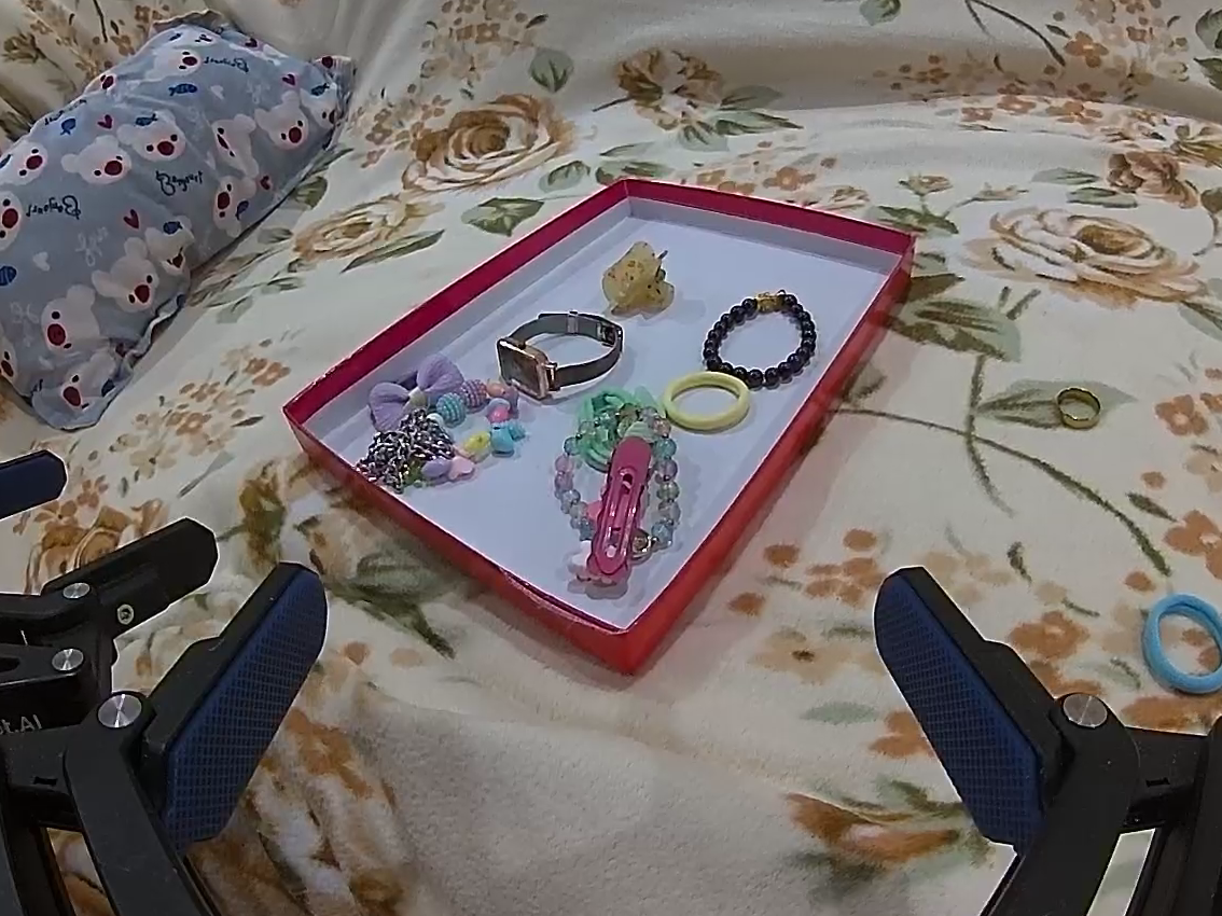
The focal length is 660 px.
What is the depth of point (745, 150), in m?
0.54
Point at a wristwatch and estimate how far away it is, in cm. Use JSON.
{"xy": [525, 364], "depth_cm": 31.7}
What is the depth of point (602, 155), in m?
0.58
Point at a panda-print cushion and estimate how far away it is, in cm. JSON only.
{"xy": [75, 243], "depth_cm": 46.5}
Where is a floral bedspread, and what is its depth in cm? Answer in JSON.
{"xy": [991, 87], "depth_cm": 48.2}
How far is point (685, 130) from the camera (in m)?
0.57
